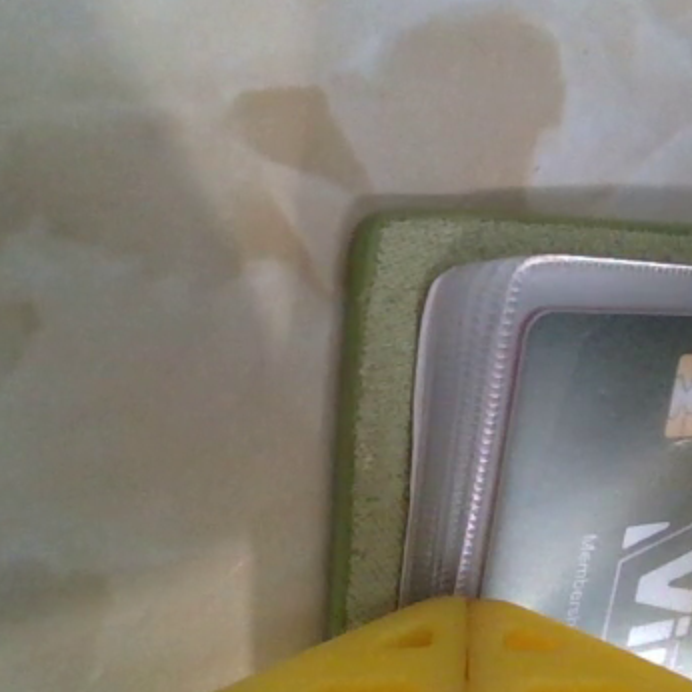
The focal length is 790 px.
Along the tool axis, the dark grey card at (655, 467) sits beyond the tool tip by 1.2 centimetres.
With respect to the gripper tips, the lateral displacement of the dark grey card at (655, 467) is 2.3 centimetres to the right.
